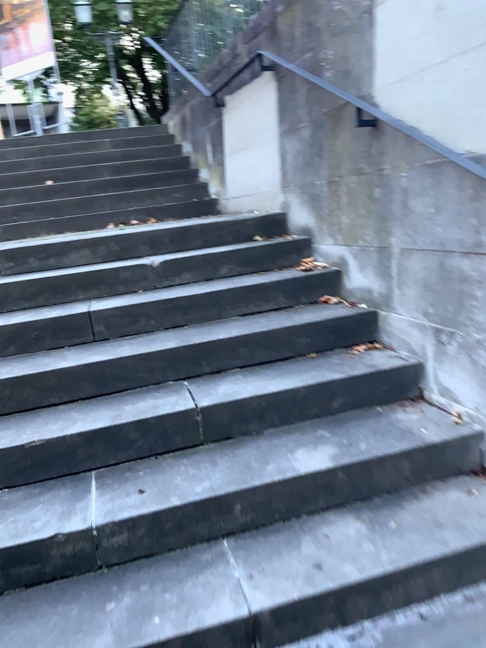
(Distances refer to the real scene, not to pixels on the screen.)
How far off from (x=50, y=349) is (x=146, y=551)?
1.06m

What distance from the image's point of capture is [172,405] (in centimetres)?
196

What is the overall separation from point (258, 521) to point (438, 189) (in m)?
1.28

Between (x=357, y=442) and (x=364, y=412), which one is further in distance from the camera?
(x=364, y=412)

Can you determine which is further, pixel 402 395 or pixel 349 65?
pixel 349 65

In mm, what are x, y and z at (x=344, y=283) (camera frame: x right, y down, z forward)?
(503, -164, 2654)

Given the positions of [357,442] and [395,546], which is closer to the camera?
[395,546]

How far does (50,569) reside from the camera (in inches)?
60.3

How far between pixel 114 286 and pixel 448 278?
1.58m

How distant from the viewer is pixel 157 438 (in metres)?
1.89

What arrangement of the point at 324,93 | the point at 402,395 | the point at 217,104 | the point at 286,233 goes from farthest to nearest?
1. the point at 217,104
2. the point at 286,233
3. the point at 324,93
4. the point at 402,395

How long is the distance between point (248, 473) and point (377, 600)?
52 cm

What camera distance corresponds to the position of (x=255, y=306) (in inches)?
102

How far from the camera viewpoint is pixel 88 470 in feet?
6.05

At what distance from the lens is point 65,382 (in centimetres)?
210

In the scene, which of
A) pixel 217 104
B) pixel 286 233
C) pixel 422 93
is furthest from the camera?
pixel 217 104

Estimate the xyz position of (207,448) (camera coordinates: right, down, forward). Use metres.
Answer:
(-0.12, 0.47, 1.92)

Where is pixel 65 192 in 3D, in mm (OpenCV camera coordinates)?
(-1512, -1069, 4641)

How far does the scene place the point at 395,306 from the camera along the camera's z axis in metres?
2.29

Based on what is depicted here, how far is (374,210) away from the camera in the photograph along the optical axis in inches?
92.4

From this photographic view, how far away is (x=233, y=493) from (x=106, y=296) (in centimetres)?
133

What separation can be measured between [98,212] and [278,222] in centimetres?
189

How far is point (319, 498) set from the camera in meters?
1.70
